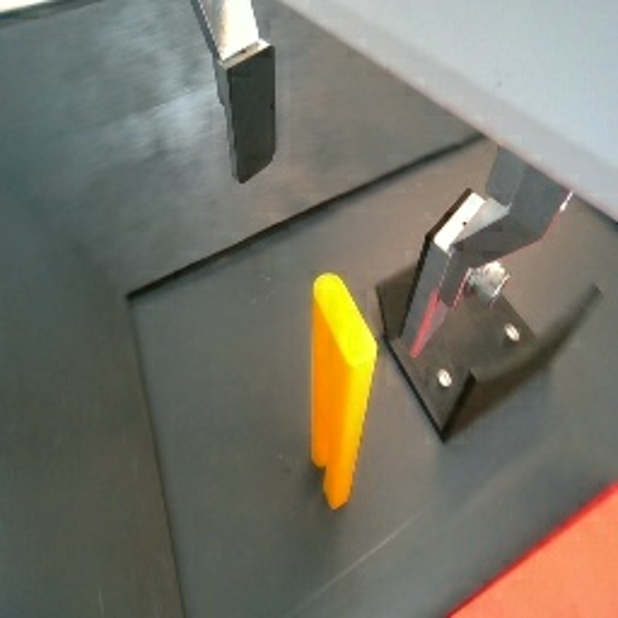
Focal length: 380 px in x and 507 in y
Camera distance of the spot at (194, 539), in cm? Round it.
Approx. 27 cm.
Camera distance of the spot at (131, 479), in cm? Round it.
Approx. 26 cm.
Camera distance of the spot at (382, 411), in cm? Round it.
Approx. 31 cm.
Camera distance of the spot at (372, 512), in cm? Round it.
Approx. 27 cm.
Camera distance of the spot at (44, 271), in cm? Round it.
Approx. 30 cm.
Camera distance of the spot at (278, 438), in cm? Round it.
Approx. 30 cm.
